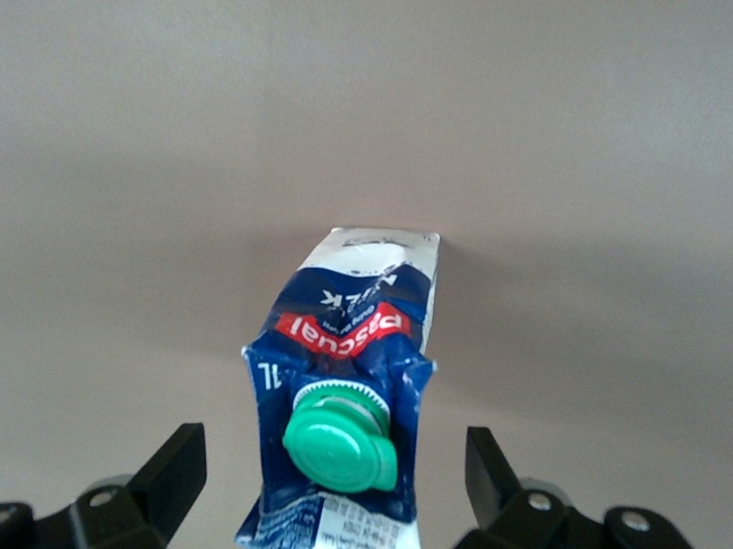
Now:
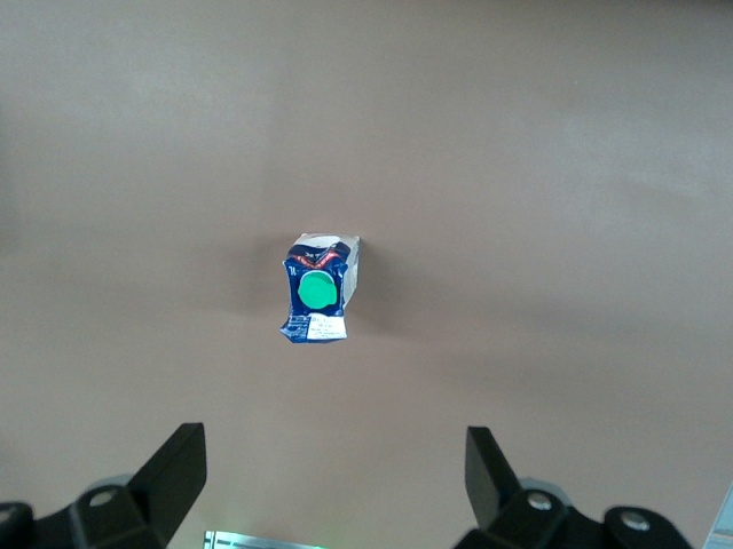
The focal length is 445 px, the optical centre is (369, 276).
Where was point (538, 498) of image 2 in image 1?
on the gripper
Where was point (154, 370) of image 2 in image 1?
[105, 435]
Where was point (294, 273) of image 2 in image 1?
[276, 384]
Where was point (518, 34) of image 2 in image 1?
out of view
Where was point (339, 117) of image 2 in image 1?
out of view
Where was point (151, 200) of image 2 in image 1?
[71, 166]
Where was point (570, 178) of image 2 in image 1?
out of view
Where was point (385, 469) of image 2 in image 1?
out of view
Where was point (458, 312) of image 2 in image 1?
[624, 379]
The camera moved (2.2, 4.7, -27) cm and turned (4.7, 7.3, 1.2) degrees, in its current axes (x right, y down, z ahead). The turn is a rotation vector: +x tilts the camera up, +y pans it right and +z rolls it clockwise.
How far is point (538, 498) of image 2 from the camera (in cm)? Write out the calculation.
Same point in image 1: it moves with the camera, so can't triangulate
Estimated depth ~ 10.2 cm
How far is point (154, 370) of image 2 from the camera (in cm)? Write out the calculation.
Same point in image 1: (105, 435)
Lens distortion: small
Corrected for the turn = (105, 435) rotated by (-4.7, -7.3, -1.2) degrees = (14, 502)
Disparity in x = 14 - 154 = -140 px
Pixels from centre = 14 - 369 = -355 px
Depth = (focal length * move right - pixels from centre * move ahead) / disparity = (445 * 2.2 - (-355) * (-27)) / (-140) = (979 - 9585) / (-140) = -8606 / (-140) = 61.5 cm
